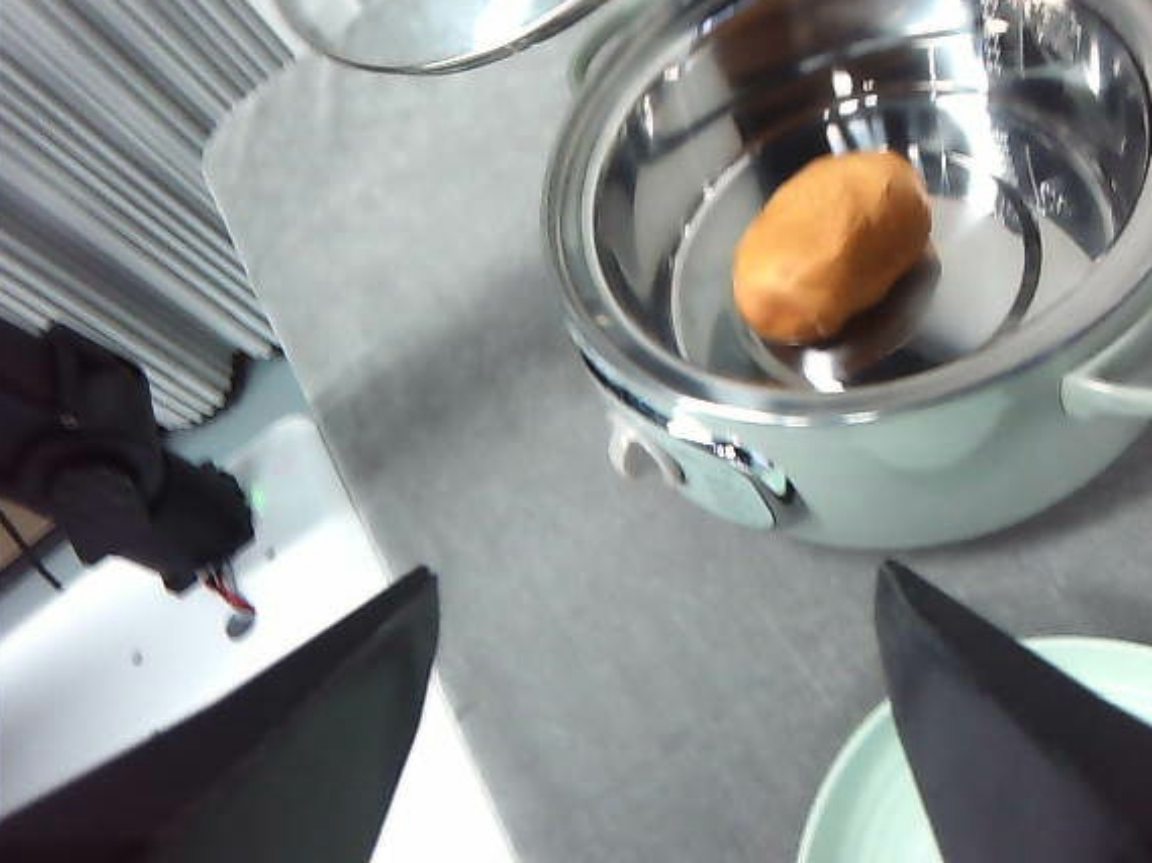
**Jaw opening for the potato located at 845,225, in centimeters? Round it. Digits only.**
6

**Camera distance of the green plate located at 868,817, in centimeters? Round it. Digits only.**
33

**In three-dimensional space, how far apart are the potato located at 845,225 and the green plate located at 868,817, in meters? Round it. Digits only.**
0.22

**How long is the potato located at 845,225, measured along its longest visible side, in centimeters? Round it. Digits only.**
9

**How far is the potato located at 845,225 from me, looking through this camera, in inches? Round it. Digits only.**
14

